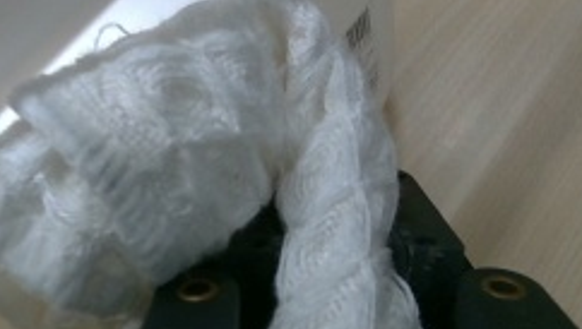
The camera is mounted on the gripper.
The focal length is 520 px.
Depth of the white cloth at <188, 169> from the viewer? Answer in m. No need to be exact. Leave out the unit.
0.07

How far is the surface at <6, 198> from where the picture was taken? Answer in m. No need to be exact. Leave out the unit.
0.07

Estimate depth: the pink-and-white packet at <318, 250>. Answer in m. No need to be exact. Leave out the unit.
Not in frame.

